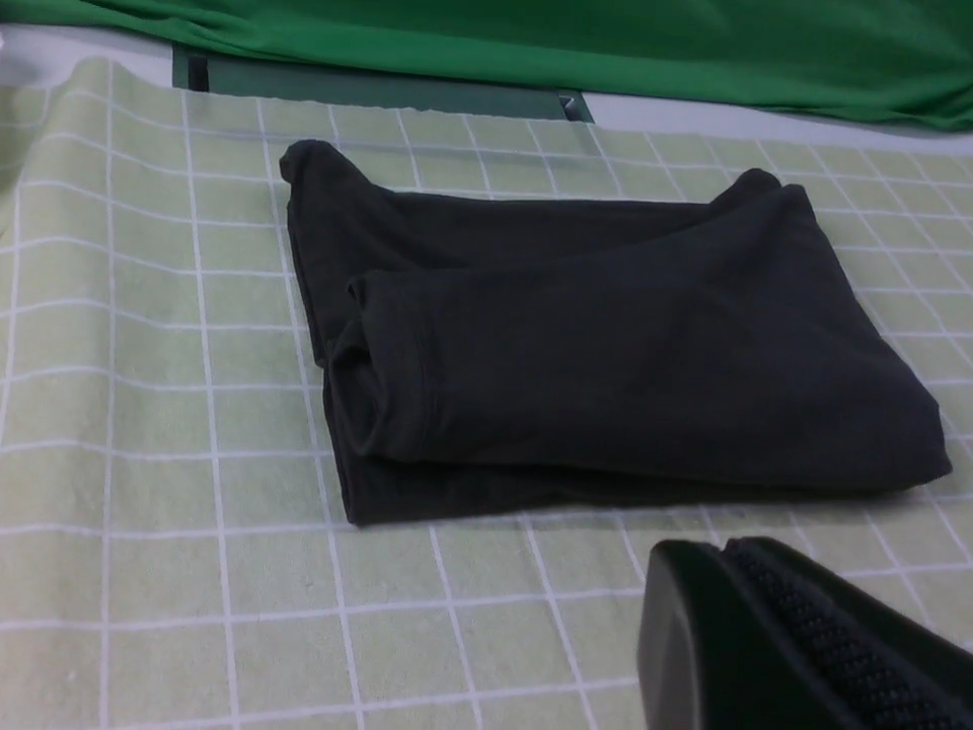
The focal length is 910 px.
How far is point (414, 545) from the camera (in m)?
0.410
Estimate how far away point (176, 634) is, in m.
0.362
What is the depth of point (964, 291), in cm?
63.6
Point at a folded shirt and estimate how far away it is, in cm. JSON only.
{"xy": [607, 346], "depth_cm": 43.4}
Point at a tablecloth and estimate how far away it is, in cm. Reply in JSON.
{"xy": [18, 457], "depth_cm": 38.6}
